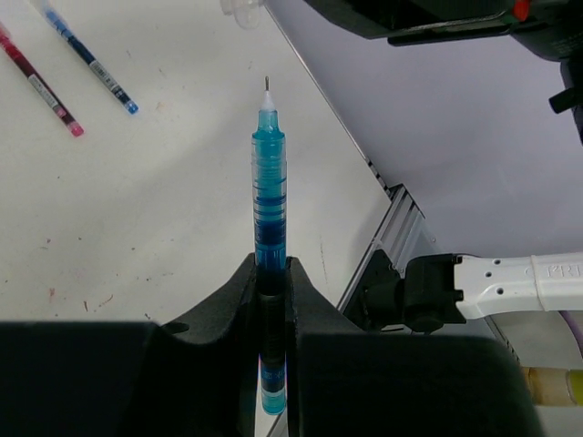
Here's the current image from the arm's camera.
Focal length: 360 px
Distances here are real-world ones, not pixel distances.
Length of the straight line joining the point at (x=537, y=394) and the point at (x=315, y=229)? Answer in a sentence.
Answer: From the point at (x=537, y=394) to the point at (x=315, y=229) it is 0.611 m.
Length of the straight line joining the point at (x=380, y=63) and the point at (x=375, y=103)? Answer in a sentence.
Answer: From the point at (x=380, y=63) to the point at (x=375, y=103) it is 0.070 m.
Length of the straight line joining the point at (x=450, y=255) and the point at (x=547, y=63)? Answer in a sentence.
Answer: From the point at (x=450, y=255) to the point at (x=547, y=63) it is 0.320 m.
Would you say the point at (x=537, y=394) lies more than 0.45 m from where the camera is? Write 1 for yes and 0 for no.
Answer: 1
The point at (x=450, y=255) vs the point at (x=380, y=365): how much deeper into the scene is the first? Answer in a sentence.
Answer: The range offset of the point at (x=450, y=255) beyond the point at (x=380, y=365) is 0.410 m.
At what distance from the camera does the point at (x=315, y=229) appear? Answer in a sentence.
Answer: The photo places the point at (x=315, y=229) at a depth of 0.511 m.
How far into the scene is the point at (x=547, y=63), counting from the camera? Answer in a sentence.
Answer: The photo places the point at (x=547, y=63) at a depth of 0.501 m.
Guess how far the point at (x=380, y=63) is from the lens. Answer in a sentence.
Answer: The photo places the point at (x=380, y=63) at a depth of 0.606 m.
